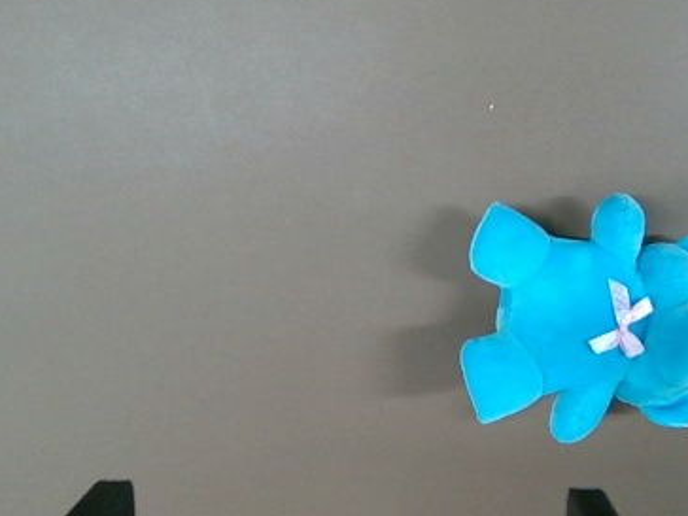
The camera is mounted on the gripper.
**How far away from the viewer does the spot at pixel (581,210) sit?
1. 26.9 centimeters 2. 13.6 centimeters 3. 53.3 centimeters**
3

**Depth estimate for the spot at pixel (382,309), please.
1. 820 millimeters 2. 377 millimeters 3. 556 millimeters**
3

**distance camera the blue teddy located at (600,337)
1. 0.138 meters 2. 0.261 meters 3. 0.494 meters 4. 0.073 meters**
3

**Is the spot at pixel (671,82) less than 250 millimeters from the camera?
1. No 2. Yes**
1

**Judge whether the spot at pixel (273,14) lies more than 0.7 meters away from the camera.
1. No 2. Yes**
1

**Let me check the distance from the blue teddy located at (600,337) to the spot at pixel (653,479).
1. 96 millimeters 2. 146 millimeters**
2

